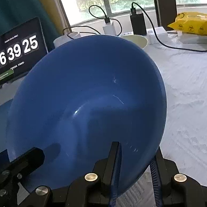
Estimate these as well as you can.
Query: What distance is the surface at (69, 122) from the camera at?
Result: About 20.5 centimetres.
Query: What distance is the surface at (84, 156) from the camera at?
Result: About 17.8 centimetres.
Query: What distance is the surface at (126, 58) from the camera at?
Result: About 16.0 centimetres.
Query: What distance is the surface at (180, 8) from the camera at?
Result: About 160.3 centimetres.
Query: What distance is the surface at (122, 203) from the camera at?
Result: About 16.6 centimetres.
Query: What distance is the surface at (201, 3) from the camera at?
Result: About 157.8 centimetres.
